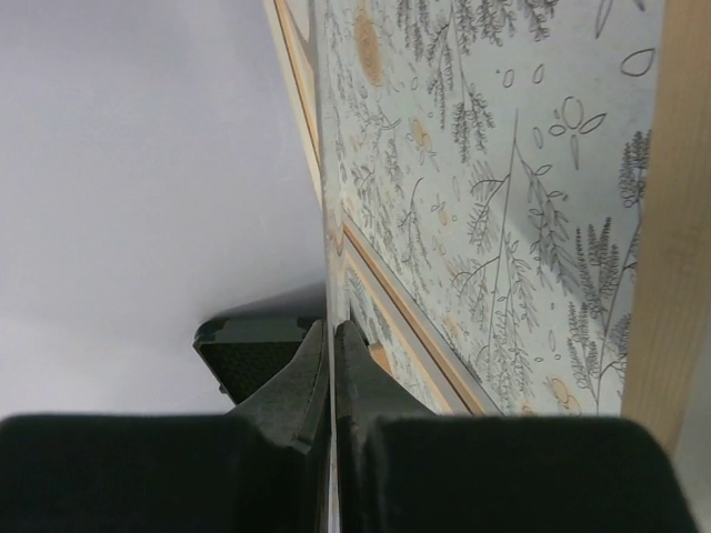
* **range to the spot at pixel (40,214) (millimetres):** 518
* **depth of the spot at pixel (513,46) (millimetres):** 138
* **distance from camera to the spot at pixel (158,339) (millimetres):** 732
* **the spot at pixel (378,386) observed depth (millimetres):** 91
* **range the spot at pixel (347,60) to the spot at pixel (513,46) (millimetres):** 187
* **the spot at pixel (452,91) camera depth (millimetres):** 183
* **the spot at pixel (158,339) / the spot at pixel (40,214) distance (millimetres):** 277
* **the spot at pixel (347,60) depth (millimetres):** 305
